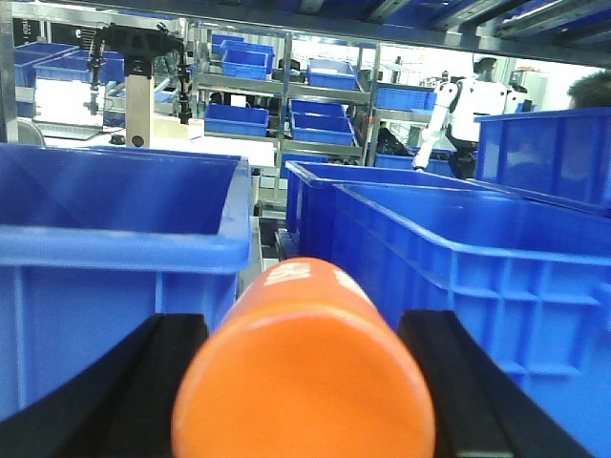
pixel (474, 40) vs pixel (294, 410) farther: pixel (474, 40)
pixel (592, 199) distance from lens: 78.3cm
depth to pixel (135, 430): 7.9cm
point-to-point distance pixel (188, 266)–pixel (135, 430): 14.4cm
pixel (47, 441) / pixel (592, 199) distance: 88.7cm
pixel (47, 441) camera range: 6.6cm
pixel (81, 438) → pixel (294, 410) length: 3.4cm
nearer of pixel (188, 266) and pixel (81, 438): pixel (81, 438)
